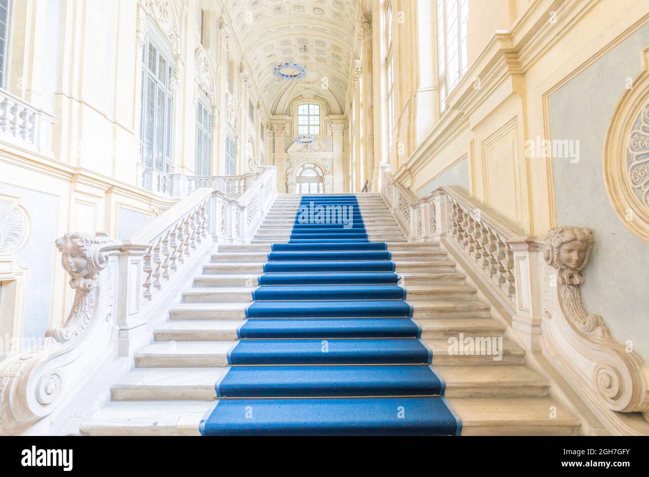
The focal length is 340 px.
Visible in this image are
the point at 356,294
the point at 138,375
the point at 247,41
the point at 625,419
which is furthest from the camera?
the point at 247,41

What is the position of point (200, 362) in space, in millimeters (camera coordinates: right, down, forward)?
(-1053, 1058, 2878)

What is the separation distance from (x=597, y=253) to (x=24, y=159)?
6.68 metres

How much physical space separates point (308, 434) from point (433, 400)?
0.95m

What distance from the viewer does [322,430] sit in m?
2.19

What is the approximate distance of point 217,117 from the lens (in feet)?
47.1

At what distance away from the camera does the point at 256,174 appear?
10119 millimetres

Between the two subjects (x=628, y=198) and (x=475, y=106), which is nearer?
(x=628, y=198)

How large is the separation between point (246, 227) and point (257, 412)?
13.7 ft

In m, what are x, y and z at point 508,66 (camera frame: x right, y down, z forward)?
(1.75, -1.63, 3.21)

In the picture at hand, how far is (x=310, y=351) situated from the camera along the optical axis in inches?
114

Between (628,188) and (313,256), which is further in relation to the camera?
(313,256)

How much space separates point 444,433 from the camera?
7.19 ft

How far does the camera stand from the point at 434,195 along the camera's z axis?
5020 mm

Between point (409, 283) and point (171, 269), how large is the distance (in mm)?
2772

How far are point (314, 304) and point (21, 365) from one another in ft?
7.74

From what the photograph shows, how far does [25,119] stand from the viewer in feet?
16.9

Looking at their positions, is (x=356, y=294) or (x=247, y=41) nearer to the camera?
(x=356, y=294)

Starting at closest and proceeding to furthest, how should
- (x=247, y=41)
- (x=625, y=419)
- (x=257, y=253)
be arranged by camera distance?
(x=625, y=419) < (x=257, y=253) < (x=247, y=41)

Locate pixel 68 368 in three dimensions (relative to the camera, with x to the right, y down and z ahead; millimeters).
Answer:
(-1756, 892, 2324)

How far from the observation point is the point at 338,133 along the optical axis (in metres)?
26.1

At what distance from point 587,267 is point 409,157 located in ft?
18.7

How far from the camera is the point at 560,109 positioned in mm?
2674
